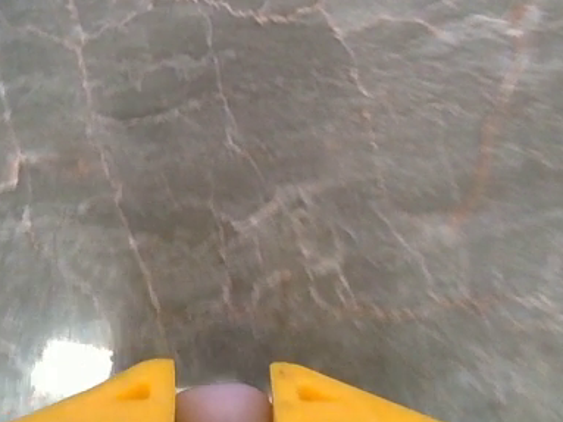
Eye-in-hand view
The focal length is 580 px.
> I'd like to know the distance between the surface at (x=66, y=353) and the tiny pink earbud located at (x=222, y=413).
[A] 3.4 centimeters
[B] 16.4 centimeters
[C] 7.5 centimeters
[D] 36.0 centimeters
A
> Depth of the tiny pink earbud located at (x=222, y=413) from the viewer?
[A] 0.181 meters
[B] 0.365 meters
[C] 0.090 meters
C
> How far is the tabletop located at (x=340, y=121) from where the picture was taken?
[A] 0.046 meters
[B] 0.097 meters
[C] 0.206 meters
B
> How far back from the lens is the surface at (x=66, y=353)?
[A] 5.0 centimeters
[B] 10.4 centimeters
B
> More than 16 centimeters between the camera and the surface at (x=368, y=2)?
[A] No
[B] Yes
A
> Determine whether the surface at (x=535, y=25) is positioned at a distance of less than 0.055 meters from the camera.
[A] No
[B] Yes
A
